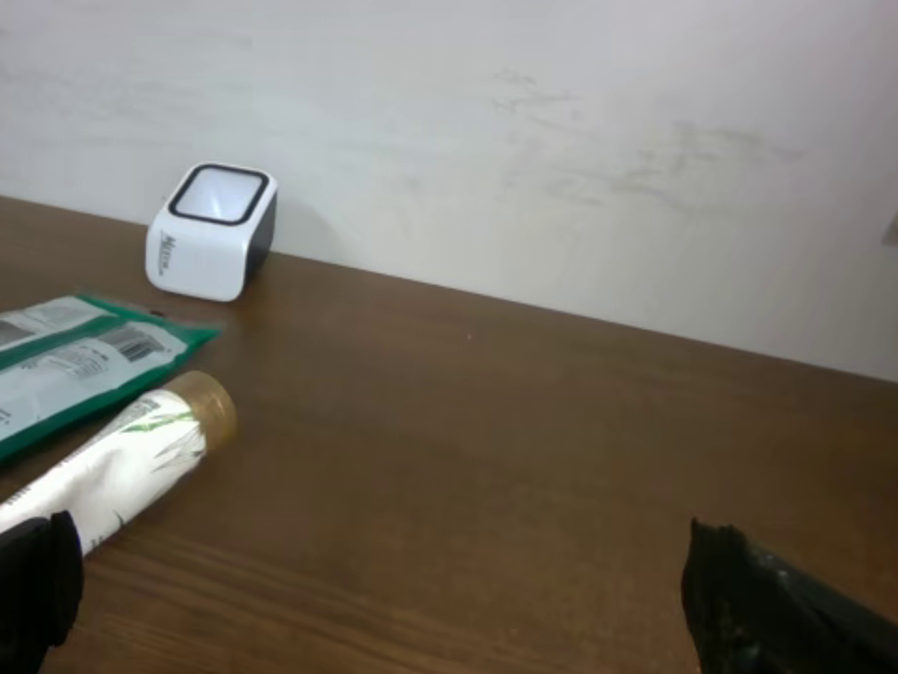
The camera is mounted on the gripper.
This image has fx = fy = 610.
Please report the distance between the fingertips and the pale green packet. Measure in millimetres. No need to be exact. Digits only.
291
